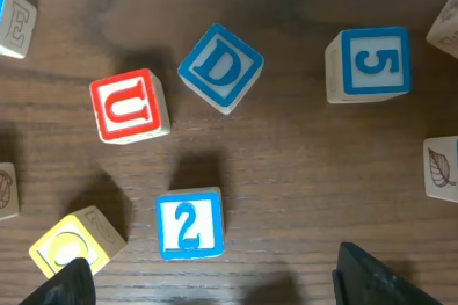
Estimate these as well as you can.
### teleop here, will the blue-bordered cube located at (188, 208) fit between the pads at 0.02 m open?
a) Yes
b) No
b)

